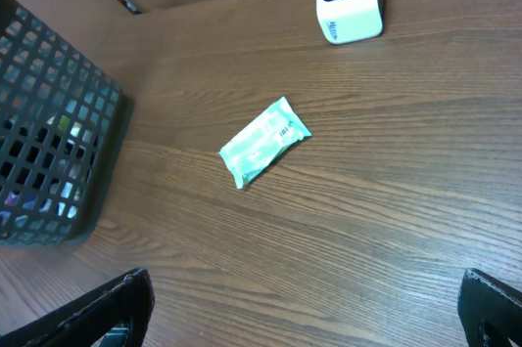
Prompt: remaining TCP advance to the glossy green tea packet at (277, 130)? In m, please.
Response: 0.367 metres along the approach axis.

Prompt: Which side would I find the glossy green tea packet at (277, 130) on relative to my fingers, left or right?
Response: Confirmed: left.

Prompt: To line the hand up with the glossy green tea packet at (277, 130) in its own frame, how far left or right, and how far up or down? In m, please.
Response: The gripper should go 0.040 metres to the left and 0.068 metres down.

